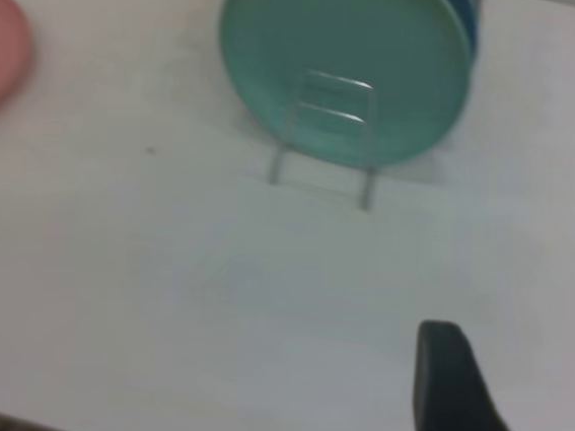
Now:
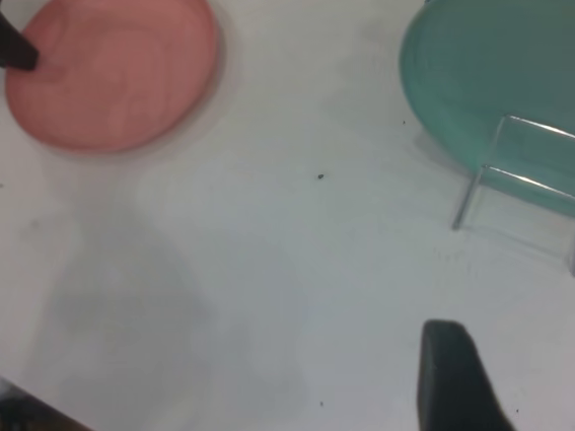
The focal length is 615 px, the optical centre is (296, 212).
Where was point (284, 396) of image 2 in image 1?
[129, 330]
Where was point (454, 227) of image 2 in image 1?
[270, 182]
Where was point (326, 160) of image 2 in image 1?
[154, 137]
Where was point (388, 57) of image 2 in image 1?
[202, 59]
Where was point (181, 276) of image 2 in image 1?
[13, 241]
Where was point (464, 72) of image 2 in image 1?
[270, 44]
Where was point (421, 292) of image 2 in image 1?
[247, 232]
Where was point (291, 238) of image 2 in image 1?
[126, 201]
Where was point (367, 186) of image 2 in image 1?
[193, 155]
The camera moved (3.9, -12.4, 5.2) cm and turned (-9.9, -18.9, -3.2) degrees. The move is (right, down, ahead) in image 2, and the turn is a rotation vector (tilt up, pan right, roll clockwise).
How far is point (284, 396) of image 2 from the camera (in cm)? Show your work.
In image 1: (129, 330)
Lens distortion: small
Corrected for the turn = (129, 330) rotated by (9.9, 18.9, 3.2) degrees = (334, 216)
Disparity in y = 216 − 396 = -180 px
Pixels from centre = 216 − 212 = 4 px
Depth = (focal length × move down − pixels from centre × move ahead) ÷ disparity = (615 × (-12.4) − 4 × 5.2) ÷ (-180) = (-7626 − 20.8) ÷ (-180) = -7646.8 ÷ (-180) = 42.5 cm
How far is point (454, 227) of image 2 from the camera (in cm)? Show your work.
In image 1: (270, 182)
Lens distortion: small
Corrected for the turn = (270, 182) rotated by (9.9, 18.9, 3.2) degrees = (485, 73)
Disparity in y = 73 − 227 = -154 px
Pixels from centre = 73 − 212 = -139 px
Depth = (focal length × move down − pixels from centre × move ahead) ÷ disparity = (615 × (-12.4) − (-139) × 5.2) ÷ (-154) = (-7626 − (-722.8)) ÷ (-154) = -6903.2 ÷ (-154) = 44.8 cm
